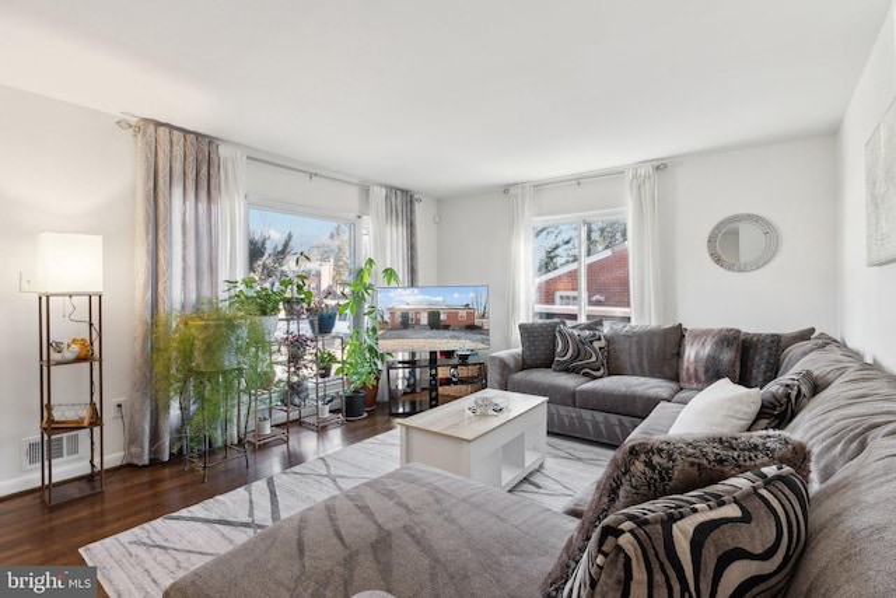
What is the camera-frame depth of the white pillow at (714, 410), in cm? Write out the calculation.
Edges: (668, 433), (761, 391)
Actual size parallel to the image plane ~ 41.0 cm
Size in pixels = sqrt((761 - 668)**2 + (433 - 391)**2) = 102 px
Focal length ~ 440 px
Depth = focal length * actual size / size in pixels = 440 * 41.0 / 102 = 176.9 cm
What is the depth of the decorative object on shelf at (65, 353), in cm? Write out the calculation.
Edges: (50, 351), (79, 351)
Actual size parallel to the image plane ~ 18.6 cm
Size in pixels = 79 - 50 = 29 px
Depth = focal length * actual size / size in pixels = 440 * 18.6 / 29 = 282.2 cm
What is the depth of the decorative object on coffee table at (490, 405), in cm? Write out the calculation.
Edges: (466, 404), (509, 405)
Actual size parallel to the image plane ~ 27.5 cm
Size in pixels = sqrt((509 - 466)**2 + (405 - 404)**2) = 43 px
Depth = focal length * actual size / size in pixels = 440 * 27.5 / 43 = 281.4 cm
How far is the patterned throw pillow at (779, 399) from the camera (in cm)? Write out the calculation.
Edges: (808, 370), (753, 430)
Actual size parallel to the image plane ~ 32.0 cm
Size in pixels = sqrt((808 - 753)**2 + (430 - 370)**2) = 81 px
Depth = focal length * actual size / size in pixels = 440 * 32.0 / 81 = 173.8 cm
